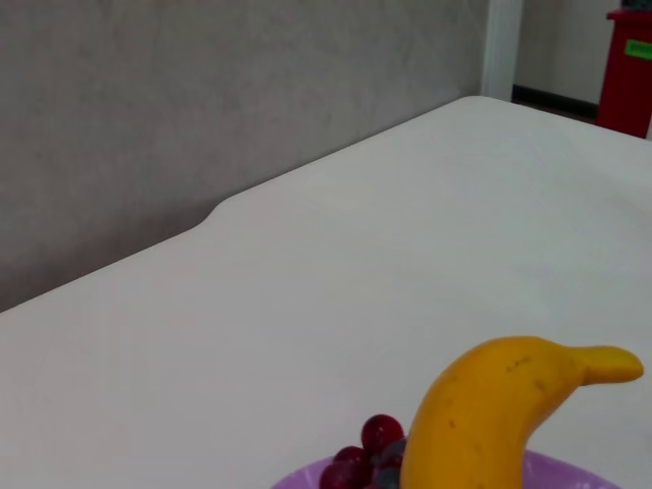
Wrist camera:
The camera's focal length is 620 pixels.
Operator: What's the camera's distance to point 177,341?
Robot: Point 177,341 sits about 42.6 cm away.
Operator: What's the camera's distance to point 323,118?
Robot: Point 323,118 sits about 63.3 cm away.
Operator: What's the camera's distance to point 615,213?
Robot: Point 615,213 sits about 51.9 cm away.
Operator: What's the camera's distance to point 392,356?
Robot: Point 392,356 sits about 39.9 cm away.
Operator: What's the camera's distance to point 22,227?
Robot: Point 22,227 sits about 49.2 cm away.
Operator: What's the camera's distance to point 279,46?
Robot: Point 279,46 sits about 56.2 cm away.
